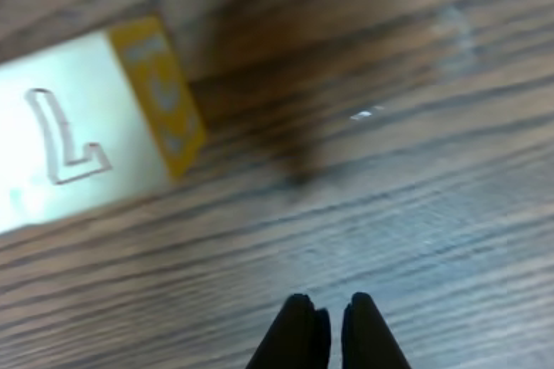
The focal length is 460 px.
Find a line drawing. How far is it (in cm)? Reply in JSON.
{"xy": [63, 161], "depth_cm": 8.2}
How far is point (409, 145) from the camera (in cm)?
11.5
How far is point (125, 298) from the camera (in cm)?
13.0
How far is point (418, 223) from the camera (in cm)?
12.3
